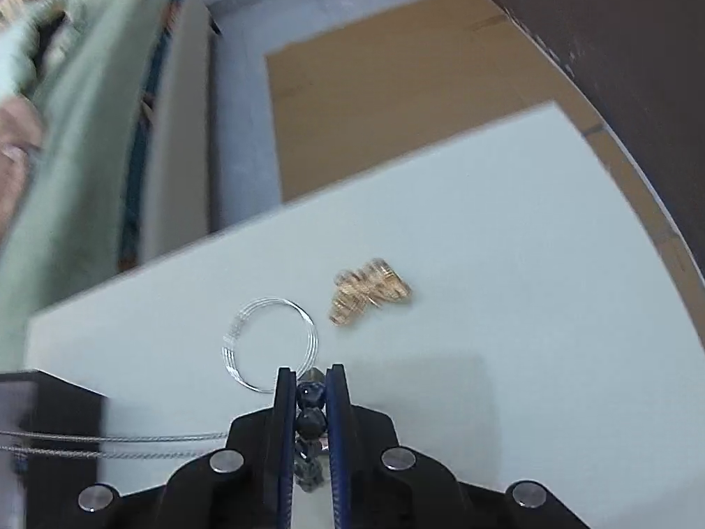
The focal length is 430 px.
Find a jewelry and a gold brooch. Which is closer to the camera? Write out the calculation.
Jewelry: at (270, 300), depth: about 24.1 cm
Gold brooch: at (375, 284), depth: about 21.5 cm
Compare the depths: 21.5 < 24.1
Closer: gold brooch
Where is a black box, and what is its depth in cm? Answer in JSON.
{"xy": [2, 493], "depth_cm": 20.9}
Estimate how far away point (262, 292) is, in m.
0.246
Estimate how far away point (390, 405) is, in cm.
18.8
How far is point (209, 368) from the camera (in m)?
0.236
